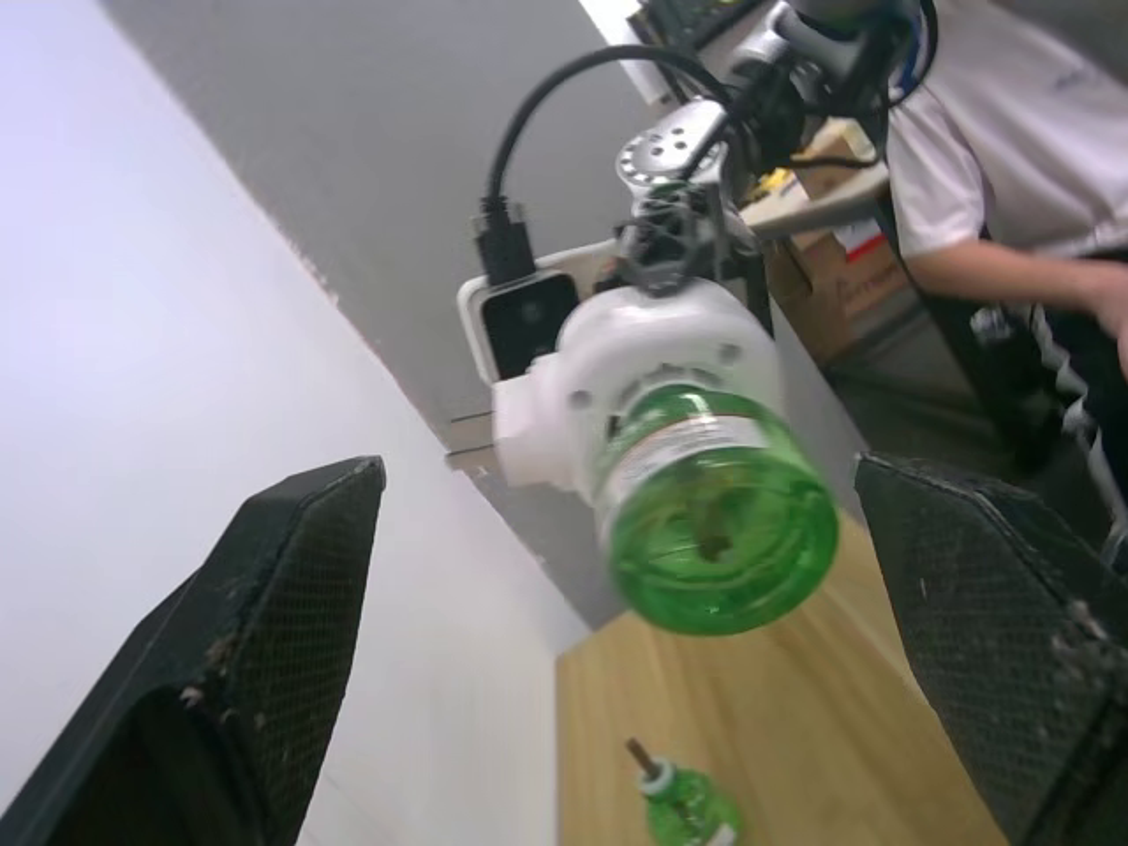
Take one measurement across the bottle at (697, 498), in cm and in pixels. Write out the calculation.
Actual size ≈ 5.5 cm
Edges: (636, 402), (773, 618)
Size in pixels = √((773 - 636)² + (618 - 402)²) = 256 px
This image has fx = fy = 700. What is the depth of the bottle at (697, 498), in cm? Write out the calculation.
Distance from the camera = focal length × actual size / size in pixels = 700 × 5.5 / 256 = 15.0 cm
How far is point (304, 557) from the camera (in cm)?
7.2
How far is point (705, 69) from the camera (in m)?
0.287
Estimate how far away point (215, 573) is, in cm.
6.8
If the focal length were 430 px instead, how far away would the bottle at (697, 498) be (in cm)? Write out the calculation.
Distance from the camera = focal length × actual size / size in pixels = 430 × 5.5 / 256 = 9.2 cm
